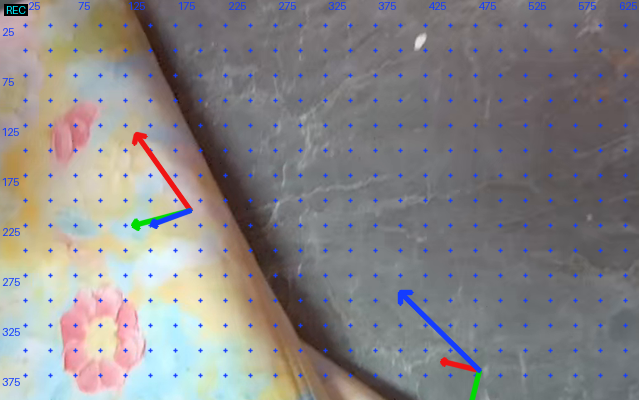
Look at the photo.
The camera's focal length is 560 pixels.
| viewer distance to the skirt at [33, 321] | 29.6 centimetres |
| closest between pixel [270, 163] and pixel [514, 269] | pixel [514, 269] |
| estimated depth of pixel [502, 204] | 23.6 centimetres |
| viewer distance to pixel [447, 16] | 26.4 centimetres |
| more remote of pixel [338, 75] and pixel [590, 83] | pixel [338, 75] |
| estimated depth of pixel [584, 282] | 21.5 centimetres |
